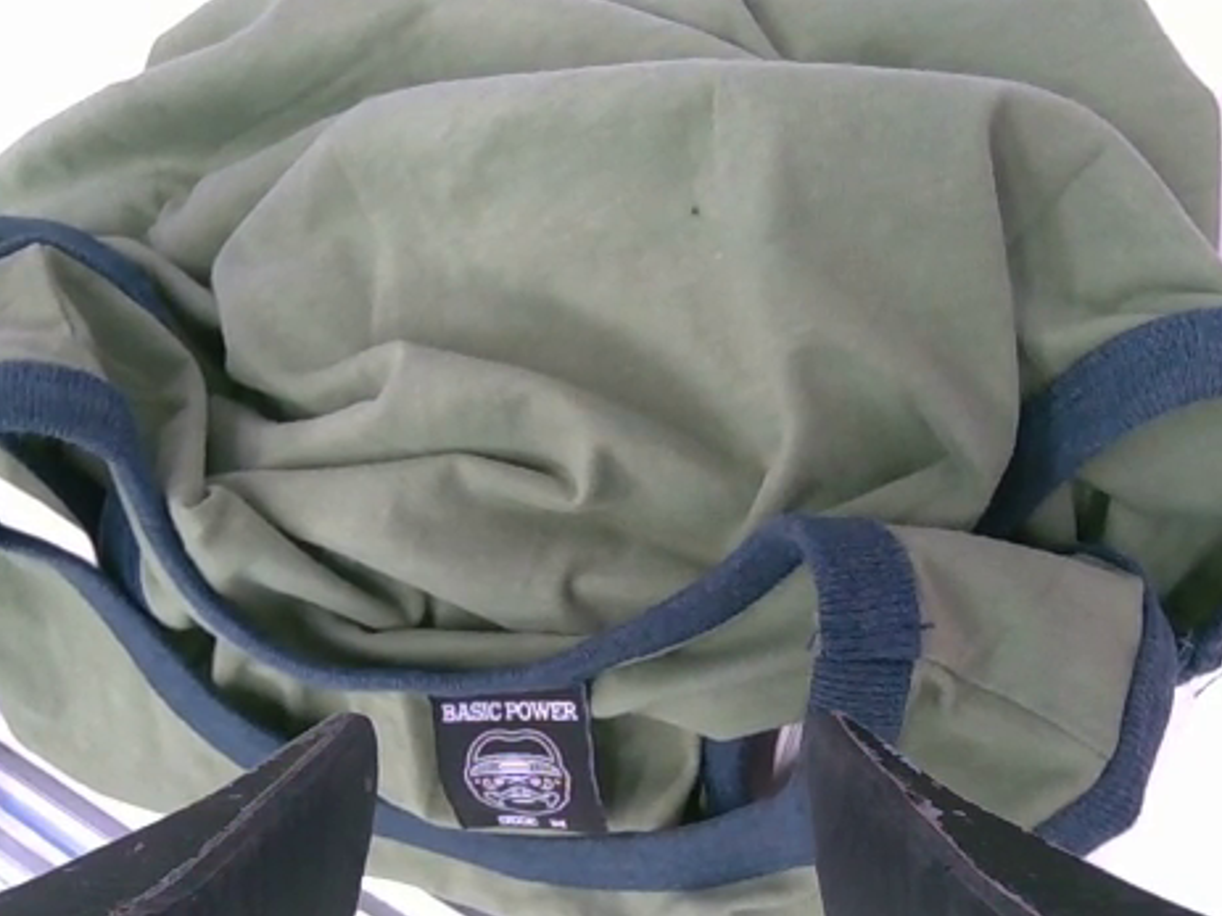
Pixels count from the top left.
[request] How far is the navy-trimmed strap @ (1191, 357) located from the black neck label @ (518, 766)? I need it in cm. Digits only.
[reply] 15.9
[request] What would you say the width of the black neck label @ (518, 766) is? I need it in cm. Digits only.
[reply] 3.8
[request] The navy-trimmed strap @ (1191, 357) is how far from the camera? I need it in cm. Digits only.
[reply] 17.3
